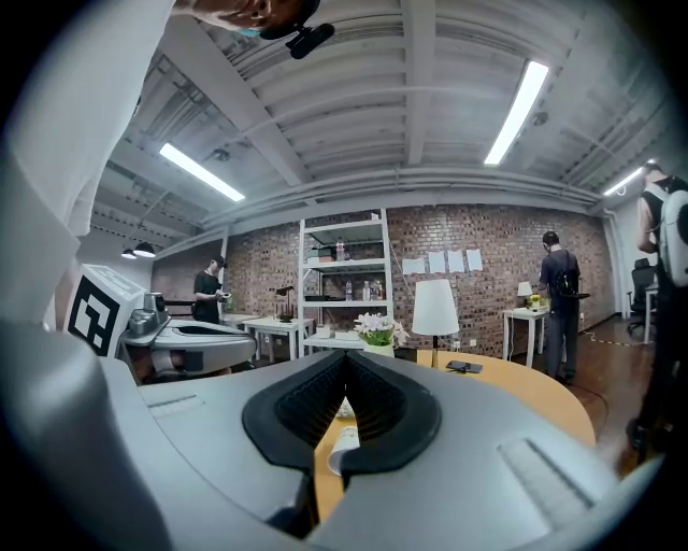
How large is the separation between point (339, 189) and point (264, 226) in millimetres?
1572

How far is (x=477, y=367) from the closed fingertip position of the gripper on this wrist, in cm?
75.2

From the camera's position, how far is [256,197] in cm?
230.6

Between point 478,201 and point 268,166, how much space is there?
3203mm

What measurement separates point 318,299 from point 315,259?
0.44m

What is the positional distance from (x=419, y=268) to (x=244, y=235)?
10.499 ft

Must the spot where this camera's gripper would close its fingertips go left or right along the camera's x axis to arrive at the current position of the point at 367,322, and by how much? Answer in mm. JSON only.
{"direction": "right", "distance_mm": 80}

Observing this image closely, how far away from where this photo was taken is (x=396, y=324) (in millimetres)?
625

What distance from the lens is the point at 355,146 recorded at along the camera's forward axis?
1.81m

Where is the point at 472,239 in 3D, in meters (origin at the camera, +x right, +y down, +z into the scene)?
(1.730, -0.443, 1.910)

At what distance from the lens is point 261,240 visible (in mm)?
2734

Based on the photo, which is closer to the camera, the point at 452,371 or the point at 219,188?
the point at 452,371

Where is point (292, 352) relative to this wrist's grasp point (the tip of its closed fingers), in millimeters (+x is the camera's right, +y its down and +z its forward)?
(-619, 869, 1570)

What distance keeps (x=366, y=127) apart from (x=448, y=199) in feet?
4.99

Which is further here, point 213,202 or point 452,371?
point 213,202

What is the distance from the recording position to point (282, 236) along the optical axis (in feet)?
8.62

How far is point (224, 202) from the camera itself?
2.60m

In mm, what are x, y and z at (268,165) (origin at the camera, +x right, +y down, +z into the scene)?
(-1181, -1572, 2007)

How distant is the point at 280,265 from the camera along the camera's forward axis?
2553 mm

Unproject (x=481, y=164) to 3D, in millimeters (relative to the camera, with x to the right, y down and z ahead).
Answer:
(2052, -1655, 1801)

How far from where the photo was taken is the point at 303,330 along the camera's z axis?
1.67 m

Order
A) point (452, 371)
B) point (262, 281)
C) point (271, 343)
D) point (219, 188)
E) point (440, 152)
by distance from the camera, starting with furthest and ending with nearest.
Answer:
point (262, 281) → point (271, 343) → point (440, 152) → point (219, 188) → point (452, 371)

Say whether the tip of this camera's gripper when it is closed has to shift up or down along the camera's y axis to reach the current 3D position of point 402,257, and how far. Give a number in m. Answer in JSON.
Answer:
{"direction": "up", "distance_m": 0.236}

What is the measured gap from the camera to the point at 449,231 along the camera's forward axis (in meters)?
2.00

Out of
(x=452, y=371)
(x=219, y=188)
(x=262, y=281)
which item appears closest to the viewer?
(x=452, y=371)

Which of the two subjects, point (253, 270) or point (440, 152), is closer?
point (440, 152)

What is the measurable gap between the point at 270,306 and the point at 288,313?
1.321 feet
